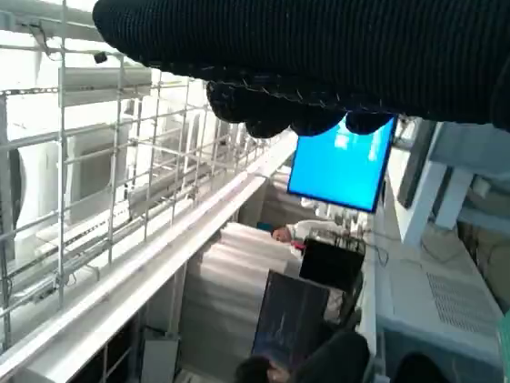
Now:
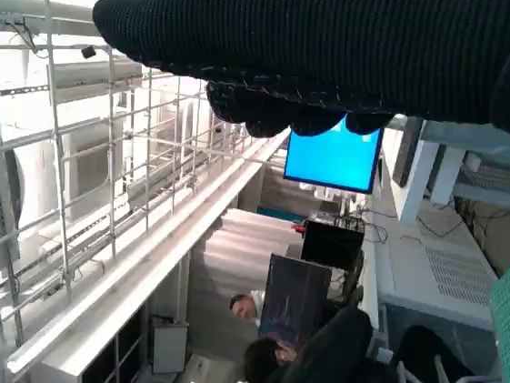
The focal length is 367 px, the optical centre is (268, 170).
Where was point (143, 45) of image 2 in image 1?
on the gripper
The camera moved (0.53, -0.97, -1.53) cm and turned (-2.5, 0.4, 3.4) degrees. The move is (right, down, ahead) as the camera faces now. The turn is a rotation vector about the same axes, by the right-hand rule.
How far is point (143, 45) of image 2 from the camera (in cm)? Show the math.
Same point in image 1: it moves with the camera, so can't triangulate
Depth ≈ 7.5 cm
